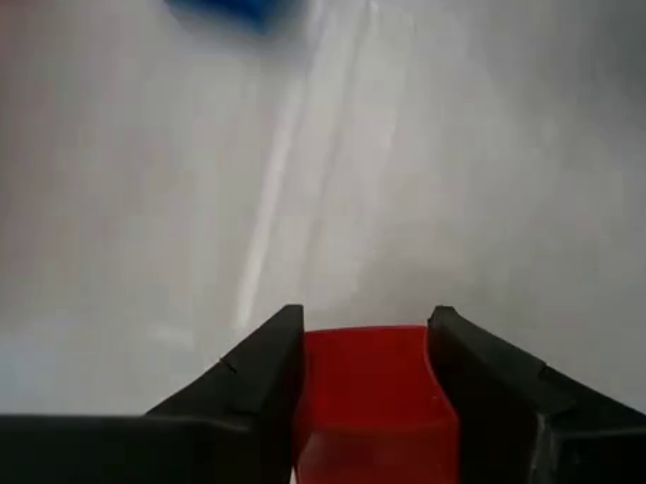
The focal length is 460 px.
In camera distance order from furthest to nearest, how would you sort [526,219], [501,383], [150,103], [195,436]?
[150,103] → [526,219] → [501,383] → [195,436]

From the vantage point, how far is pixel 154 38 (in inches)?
8.10

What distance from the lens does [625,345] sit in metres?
0.167

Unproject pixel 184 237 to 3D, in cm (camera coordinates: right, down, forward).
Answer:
(-5.9, -0.2, 19.3)

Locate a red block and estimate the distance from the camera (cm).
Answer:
[369, 400], 8.2 cm

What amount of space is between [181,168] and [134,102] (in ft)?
0.130

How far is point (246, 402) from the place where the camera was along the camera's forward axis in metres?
0.062

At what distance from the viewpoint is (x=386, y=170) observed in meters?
0.185

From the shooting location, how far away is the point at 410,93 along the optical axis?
18.7 centimetres

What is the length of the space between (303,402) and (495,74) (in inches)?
6.17

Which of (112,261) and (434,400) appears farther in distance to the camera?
(112,261)

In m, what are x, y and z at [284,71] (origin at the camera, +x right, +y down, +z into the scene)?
(-0.016, -0.073, 0.195)

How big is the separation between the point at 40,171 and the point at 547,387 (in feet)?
0.727

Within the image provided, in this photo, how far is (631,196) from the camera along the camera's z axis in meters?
0.172

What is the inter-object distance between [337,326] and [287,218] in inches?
1.90

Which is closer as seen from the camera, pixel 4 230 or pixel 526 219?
pixel 526 219

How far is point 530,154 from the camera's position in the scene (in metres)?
0.178

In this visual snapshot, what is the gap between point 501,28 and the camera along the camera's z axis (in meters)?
0.185
